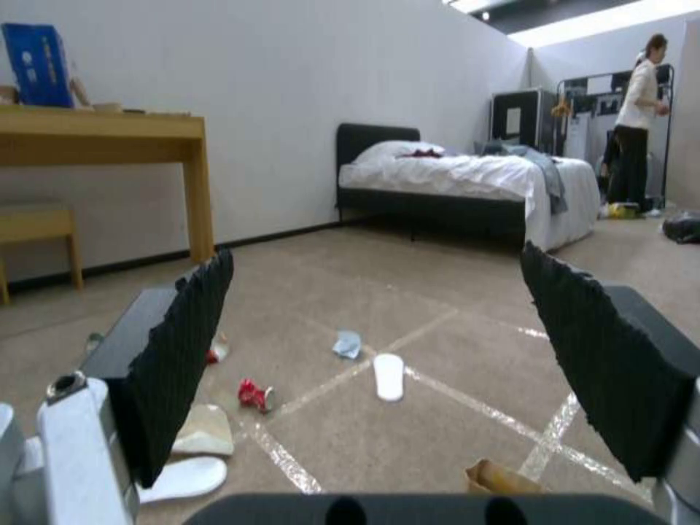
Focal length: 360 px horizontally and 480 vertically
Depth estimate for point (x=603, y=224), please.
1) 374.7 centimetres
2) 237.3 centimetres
1)

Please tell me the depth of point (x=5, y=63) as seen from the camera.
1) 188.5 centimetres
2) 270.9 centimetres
1)

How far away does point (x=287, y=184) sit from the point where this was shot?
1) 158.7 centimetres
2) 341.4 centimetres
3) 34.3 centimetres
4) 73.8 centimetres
2)

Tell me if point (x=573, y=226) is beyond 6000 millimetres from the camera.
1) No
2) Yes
1)

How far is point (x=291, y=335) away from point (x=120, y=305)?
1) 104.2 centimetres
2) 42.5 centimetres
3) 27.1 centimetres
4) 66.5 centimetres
1)

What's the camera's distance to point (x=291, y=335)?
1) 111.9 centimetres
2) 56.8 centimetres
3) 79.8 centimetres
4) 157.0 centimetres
4)

